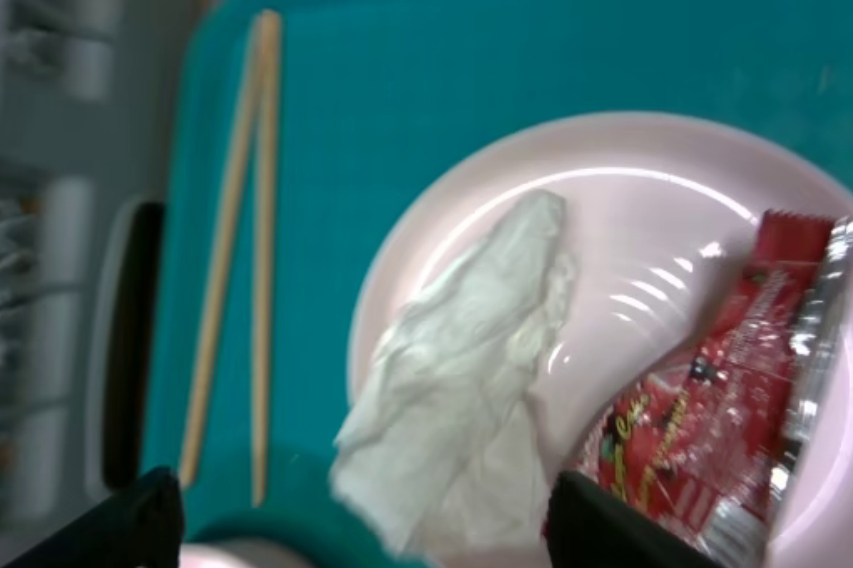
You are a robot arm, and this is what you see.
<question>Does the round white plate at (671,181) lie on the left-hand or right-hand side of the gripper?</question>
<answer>Right, no doubt.</answer>
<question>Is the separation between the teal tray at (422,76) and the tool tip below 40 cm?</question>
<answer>Yes</answer>
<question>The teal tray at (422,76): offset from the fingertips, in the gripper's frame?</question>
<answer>It's 0.025 m to the right, 0.061 m up and 0.191 m forward.</answer>
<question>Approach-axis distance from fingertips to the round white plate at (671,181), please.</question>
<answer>0.121 m or so.</answer>
